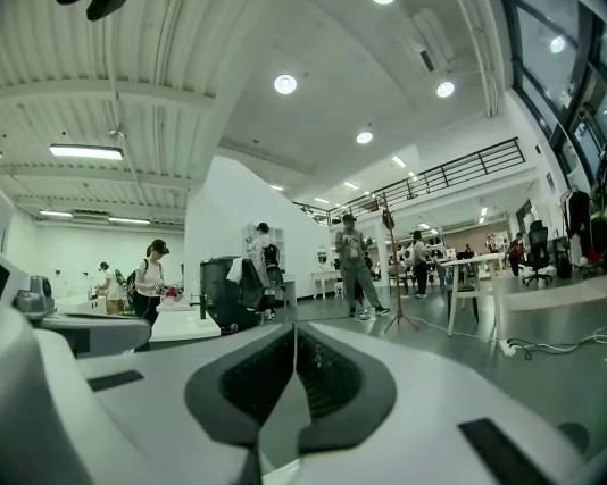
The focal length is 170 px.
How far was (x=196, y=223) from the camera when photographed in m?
2.56

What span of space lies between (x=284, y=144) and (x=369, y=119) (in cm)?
325.4

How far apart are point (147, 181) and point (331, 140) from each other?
19.754ft

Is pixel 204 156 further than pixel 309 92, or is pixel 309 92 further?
pixel 309 92

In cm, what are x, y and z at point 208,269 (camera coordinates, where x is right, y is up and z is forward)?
(-130.9, -38.4, 218.2)

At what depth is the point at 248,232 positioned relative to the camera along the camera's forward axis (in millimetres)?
3586

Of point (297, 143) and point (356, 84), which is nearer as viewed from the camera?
point (356, 84)

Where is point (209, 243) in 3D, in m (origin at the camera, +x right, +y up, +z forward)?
(-1.622, -0.026, 2.754)

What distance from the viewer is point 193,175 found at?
230.5 centimetres

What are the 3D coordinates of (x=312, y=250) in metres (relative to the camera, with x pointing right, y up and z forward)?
(0.257, -0.241, 5.140)

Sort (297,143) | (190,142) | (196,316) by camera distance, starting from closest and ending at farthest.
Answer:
(196,316), (190,142), (297,143)

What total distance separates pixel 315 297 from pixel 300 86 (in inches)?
235.70

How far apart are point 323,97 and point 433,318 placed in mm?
5896

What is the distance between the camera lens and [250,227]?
143.38 inches

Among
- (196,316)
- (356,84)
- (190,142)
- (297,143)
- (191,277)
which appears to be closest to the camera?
(196,316)

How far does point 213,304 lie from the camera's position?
207.2 centimetres

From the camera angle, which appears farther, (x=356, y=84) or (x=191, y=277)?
(x=356, y=84)

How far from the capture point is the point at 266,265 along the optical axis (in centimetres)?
282.7

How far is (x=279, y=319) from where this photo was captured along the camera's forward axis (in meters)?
2.78

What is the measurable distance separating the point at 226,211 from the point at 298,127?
4226 mm

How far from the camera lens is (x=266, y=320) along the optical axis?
2.64 meters

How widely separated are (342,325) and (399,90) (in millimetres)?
6231

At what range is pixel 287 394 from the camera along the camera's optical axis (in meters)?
0.94
